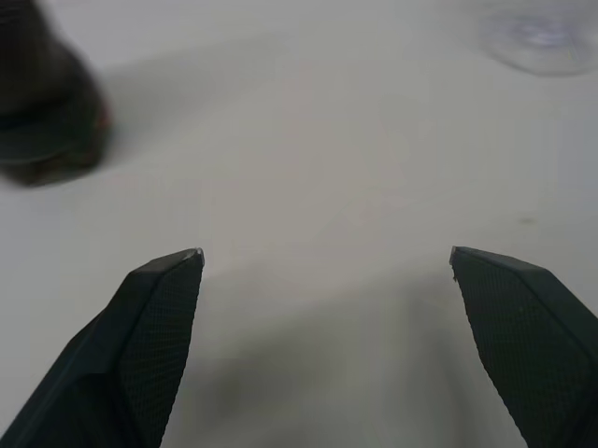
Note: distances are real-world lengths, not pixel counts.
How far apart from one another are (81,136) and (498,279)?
0.159 m

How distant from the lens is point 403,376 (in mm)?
106

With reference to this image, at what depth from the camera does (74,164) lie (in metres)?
0.156

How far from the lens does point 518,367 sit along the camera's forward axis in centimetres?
7.2

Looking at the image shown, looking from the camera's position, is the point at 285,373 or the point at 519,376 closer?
the point at 519,376

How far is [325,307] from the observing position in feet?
0.391

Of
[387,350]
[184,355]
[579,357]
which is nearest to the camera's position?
[579,357]

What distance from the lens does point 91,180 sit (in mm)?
156

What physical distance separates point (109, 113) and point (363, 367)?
0.163m

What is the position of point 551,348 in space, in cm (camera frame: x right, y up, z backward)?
(4.4, -2.1, -6.3)

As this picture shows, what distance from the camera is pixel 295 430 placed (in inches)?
3.63

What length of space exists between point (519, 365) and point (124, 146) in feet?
0.551

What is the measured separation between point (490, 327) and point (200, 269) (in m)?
0.070

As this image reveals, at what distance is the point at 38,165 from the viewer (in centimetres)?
15.2

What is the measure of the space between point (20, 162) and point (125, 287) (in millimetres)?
113

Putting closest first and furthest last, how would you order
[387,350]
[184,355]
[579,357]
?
1. [579,357]
2. [184,355]
3. [387,350]

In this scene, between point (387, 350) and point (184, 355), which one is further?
point (387, 350)

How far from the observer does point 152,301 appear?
6.9 cm

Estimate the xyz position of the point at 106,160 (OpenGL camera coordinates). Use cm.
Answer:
(-8.5, 2.9, -16.3)

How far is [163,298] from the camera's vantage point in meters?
0.074

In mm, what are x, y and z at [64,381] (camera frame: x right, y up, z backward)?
(-37, -24, -57)

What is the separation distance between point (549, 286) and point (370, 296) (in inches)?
2.24

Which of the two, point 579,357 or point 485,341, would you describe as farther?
point 485,341
